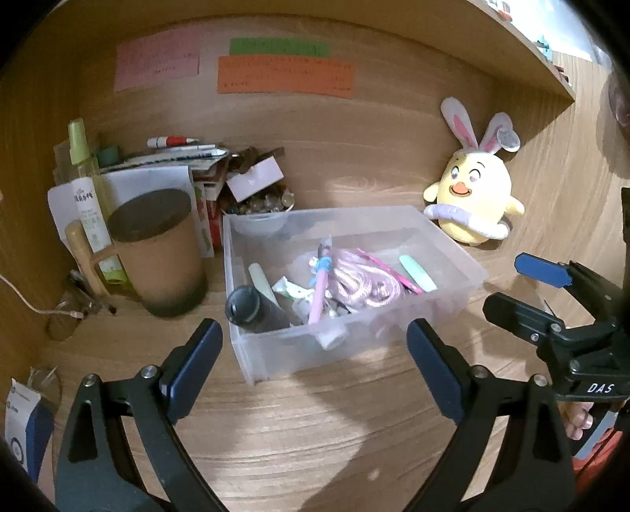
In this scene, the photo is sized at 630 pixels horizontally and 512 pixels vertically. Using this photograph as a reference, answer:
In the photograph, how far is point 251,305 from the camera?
13.3 cm

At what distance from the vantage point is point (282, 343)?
0.153 metres

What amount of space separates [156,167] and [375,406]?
0.308 meters

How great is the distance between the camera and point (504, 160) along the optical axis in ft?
1.148

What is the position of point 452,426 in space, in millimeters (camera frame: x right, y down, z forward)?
(125, 155, 152)

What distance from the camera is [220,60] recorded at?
0.245 metres

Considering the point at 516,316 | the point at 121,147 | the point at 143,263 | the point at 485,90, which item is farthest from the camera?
the point at 485,90

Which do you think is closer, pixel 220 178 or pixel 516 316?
pixel 516 316

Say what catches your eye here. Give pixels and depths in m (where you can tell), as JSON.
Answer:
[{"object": "pink pen", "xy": [321, 284], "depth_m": 0.207}, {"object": "coiled pink cord", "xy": [362, 284]}, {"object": "yellow bunny plush", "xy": [475, 205], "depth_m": 0.335}, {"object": "mint tube", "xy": [417, 273], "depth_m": 0.305}, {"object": "spray bottle", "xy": [85, 166]}, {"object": "clear plastic bin", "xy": [453, 252]}]

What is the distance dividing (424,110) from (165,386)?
496 millimetres

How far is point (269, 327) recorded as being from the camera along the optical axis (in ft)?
0.475

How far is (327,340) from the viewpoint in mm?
173

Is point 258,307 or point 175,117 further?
point 175,117

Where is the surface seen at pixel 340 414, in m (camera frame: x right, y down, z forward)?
(0.021, 0.132, 0.170)

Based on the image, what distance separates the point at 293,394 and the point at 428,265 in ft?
0.790

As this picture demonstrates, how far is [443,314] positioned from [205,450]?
0.265 metres

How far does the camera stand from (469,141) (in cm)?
35.7

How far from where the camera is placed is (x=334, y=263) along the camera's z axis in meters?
0.266
